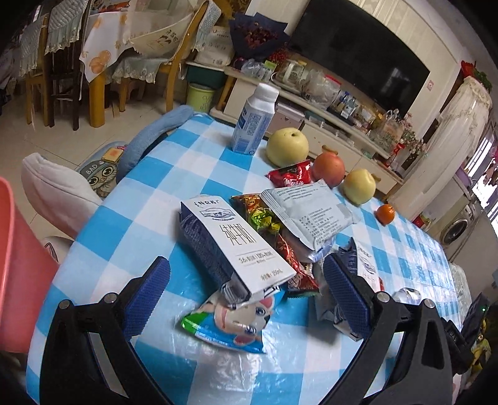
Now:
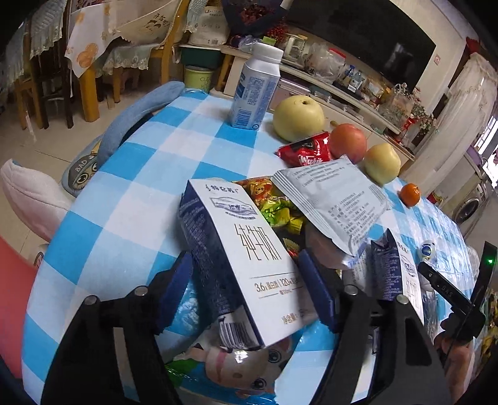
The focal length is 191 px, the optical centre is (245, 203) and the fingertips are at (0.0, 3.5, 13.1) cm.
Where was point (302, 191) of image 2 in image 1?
[281, 204]
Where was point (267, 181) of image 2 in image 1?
[257, 196]
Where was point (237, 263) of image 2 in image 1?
[225, 248]
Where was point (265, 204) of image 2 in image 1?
[254, 212]
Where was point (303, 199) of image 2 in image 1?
[281, 210]
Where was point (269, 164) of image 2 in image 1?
[261, 184]
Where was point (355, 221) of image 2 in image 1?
[319, 228]
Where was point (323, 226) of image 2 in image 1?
[294, 230]
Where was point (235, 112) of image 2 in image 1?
[236, 139]
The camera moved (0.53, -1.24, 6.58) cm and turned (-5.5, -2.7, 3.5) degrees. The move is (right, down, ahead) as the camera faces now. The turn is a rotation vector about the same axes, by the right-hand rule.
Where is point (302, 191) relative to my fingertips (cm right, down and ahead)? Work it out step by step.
Match in image 1: (281, 204)
Lens distortion: too large to triangulate
Depth ≈ 15.6 cm
Right of the camera = (x - centre x) · depth / focal length = (302 - 245) · 15.6 / 191 = 4.7 cm
Down from the camera = (y - centre y) · depth / focal length = (191 - 203) · 15.6 / 191 = -1.0 cm
From the fingertips = (right, down, depth) - fingertips = (4.7, -1.0, 15.6) - (0.0, 3.5, 13.1) = (4.7, -4.5, 2.5) cm
Between the fingers? no
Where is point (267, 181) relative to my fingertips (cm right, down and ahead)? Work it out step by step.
Match in image 1: (257, 196)
Lens distortion: small
Corrected for the turn = (257, 196) rotated by (5.5, 2.7, -3.5) degrees = (265, 176)
Parallax in y = 176 - 181 = -5 px, too small to triangulate
Depth ≈ 17.3 cm
Right of the camera = (x - centre x) · depth / focal length = (267 - 245) · 17.3 / 191 = 2.0 cm
Down from the camera = (y - centre y) · depth / focal length = (181 - 203) · 17.3 / 191 = -2.0 cm
From the fingertips = (right, down, depth) - fingertips = (2.0, -2.0, 17.3) - (0.0, 3.5, 13.1) = (2.0, -5.5, 4.2) cm
Between the fingers? no
